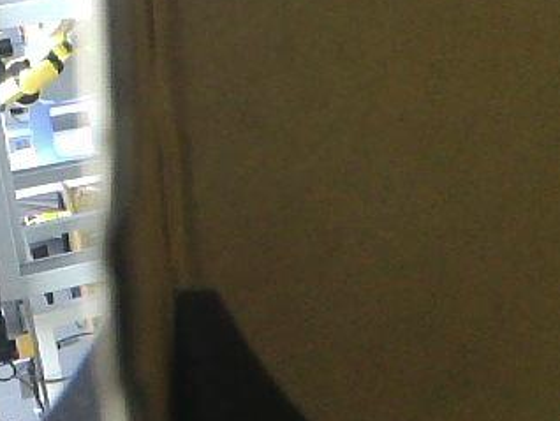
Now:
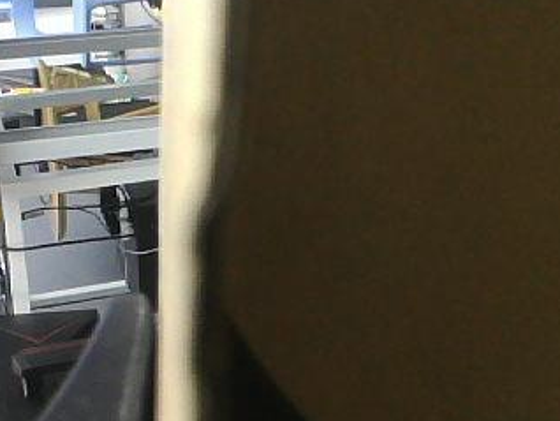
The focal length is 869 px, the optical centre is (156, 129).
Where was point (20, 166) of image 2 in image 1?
[51, 294]
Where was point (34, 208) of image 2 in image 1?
[69, 336]
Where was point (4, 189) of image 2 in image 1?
[37, 319]
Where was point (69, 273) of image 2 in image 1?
hidden
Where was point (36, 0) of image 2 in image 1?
[54, 125]
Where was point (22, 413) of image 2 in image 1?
out of view
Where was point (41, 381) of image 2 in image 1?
out of view
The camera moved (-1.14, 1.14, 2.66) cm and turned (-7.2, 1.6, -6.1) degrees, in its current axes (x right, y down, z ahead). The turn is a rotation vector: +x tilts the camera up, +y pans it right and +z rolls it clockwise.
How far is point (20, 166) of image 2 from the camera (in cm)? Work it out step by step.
Same point in image 1: (51, 294)
Lens distortion: small
Corrected for the turn = (51, 294) rotated by (7.2, -1.6, 6.1) degrees = (17, 170)
Shift in y = 170 - 166 = 4 px, too small to triangulate
Estimated depth ~ 219.8 cm
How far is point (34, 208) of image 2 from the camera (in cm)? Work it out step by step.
Same point in image 1: (69, 336)
Lens distortion: small
Corrected for the turn = (69, 336) rotated by (7.2, -1.6, 6.1) degrees = (31, 213)
Shift in y = 213 - 208 = 5 px, too small to triangulate
Estimated depth ~ 245.4 cm
